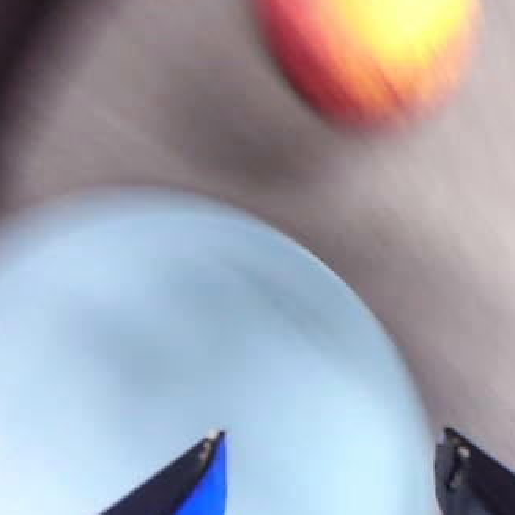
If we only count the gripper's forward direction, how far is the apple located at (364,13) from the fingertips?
113 millimeters.
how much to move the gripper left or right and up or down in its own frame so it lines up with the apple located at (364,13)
Right: 9 millimeters / up: 79 millimeters.
